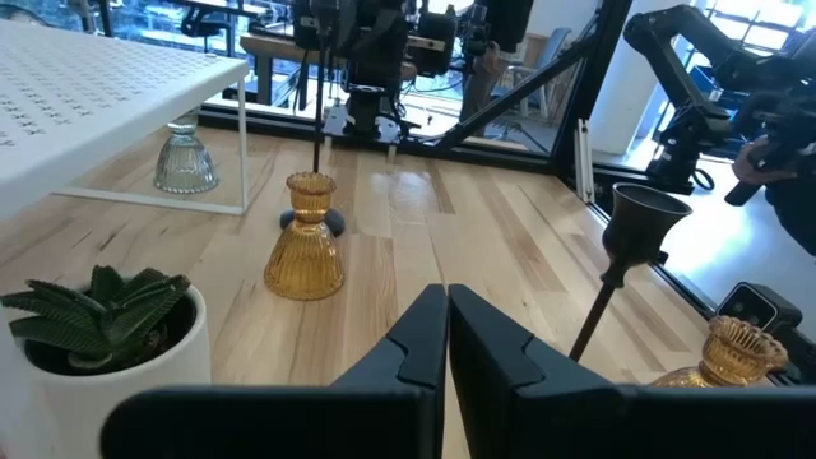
up or down in the cam view to aim at the plant pot located at (x=83, y=397)
Answer in a sentence. Answer: It's down.
My fingers vs the plant pot located at (x=83, y=397): how far apart, left to right? Tell me briefly. Answer: Around 14 cm left.
How far ahead, along the approach direction, is the plant pot located at (x=83, y=397) from the gripper fingers? Tell me briefly. Answer: 4 cm forward.
